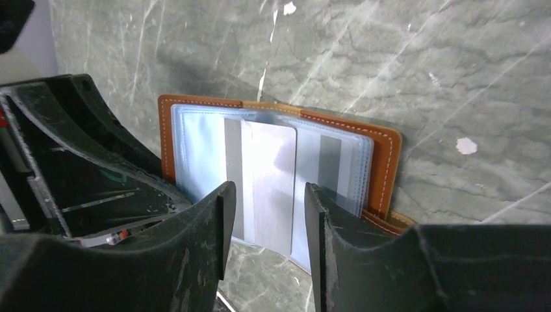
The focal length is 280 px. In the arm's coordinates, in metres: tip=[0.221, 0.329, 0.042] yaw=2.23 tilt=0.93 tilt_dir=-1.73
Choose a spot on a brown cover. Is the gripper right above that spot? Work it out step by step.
Brown cover: at (383, 218)
Spot straight below the gripper: (292, 181)
Offset right in the picture ≈ 0.051 m
Offset up in the picture ≈ -0.009 m
Picture right, in the arm's axes = (cos(yaw), sin(yaw)) = (cos(2.23), sin(2.23)) = (-0.612, 0.790)
Picture up, in the arm's axes = (-sin(yaw), cos(yaw)) = (-0.790, -0.612)
Move = offset right · picture right + offset up · picture up = 0.051 · (-0.612, 0.790) + (-0.009) · (-0.790, -0.612) = (-0.024, 0.046) m
Goal = tip + move = (0.221, 0.329) + (-0.024, 0.046) = (0.197, 0.375) m
Distance to move = √((-0.024)² + 0.046²) = 0.052 m
Lined up (within 0.02 m)? 0.052 ≥ 0.02, so no
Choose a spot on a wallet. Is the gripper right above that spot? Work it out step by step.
Wallet: at (272, 146)
Spot straight below the gripper: (292, 181)
Offset right in the picture ≈ -0.012 m
Offset up in the picture ≈ 0.019 m
Picture right, in the arm's axes = (cos(yaw), sin(yaw)) = (cos(2.23), sin(2.23)) = (-0.612, 0.790)
Picture up, in the arm's axes = (-sin(yaw), cos(yaw)) = (-0.790, -0.612)
Move = offset right · picture right + offset up · picture up = -0.012 · (-0.612, 0.790) + 0.019 · (-0.790, -0.612) = (-0.008, -0.021) m
Goal = tip + move = (0.221, 0.329) + (-0.008, -0.021) = (0.213, 0.308) m
Distance to move = √((-0.008)² + (-0.021)²) = 0.022 m
Lined up (within 0.02 m)? 0.022 ≥ 0.02, so no
